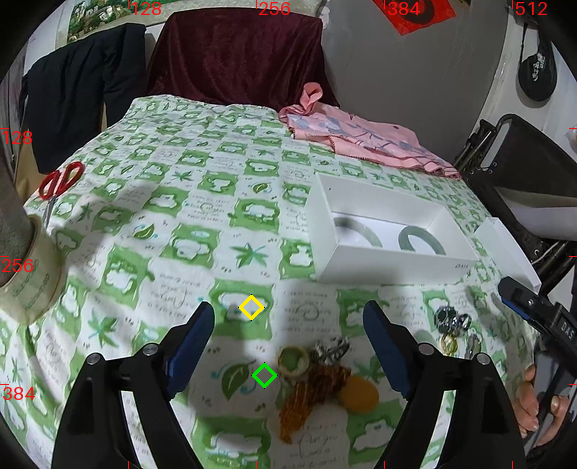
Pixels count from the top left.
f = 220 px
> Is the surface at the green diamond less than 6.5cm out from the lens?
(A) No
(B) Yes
(A) No
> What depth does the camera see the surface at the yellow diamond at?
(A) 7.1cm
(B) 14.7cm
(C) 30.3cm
(B) 14.7cm
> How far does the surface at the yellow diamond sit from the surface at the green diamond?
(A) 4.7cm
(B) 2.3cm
(A) 4.7cm
